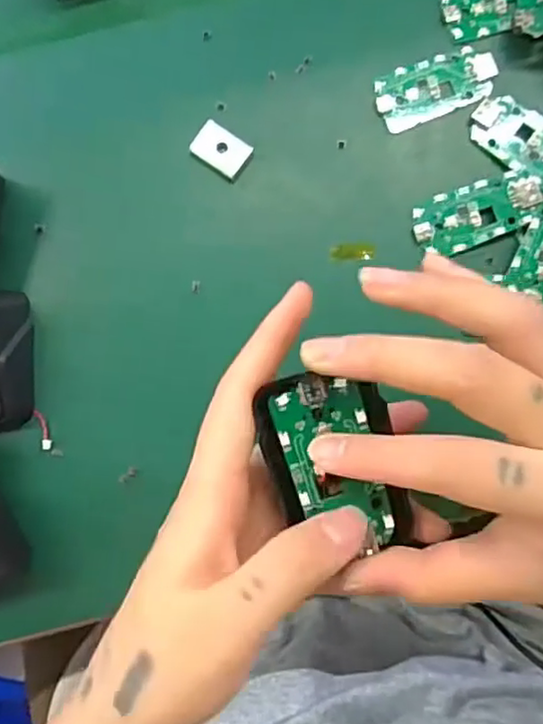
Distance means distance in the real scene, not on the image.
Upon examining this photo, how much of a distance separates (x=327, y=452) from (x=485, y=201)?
7.23 inches

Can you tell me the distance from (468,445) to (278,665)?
227mm

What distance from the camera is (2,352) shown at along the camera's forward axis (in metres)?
0.303

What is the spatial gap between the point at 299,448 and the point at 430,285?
2.83 inches

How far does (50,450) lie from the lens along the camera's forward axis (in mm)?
324

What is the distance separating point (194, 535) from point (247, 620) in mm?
31

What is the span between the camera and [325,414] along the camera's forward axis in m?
0.225

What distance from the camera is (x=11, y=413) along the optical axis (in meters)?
0.313

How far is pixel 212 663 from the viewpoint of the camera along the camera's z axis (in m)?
0.192

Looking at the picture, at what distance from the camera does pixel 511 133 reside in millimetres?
330

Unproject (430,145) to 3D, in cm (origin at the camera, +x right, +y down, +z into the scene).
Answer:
(8.4, -11.4, 33.4)

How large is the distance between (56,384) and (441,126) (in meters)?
0.242

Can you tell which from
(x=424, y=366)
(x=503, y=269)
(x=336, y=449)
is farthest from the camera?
(x=503, y=269)

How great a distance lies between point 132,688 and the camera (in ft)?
0.648

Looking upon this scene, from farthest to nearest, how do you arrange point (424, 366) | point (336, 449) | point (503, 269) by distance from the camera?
point (503, 269), point (336, 449), point (424, 366)

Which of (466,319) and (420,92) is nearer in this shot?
(466,319)

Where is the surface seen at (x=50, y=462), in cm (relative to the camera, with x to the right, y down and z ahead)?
(-11.1, 5.0, 32.4)

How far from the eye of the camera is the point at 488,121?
0.333 metres

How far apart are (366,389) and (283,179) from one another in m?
0.158

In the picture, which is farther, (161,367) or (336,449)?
(161,367)

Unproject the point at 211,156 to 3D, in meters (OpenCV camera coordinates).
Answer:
(-0.031, -0.106, 0.328)

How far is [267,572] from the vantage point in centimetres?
19.7

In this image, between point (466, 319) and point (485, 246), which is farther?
point (485, 246)
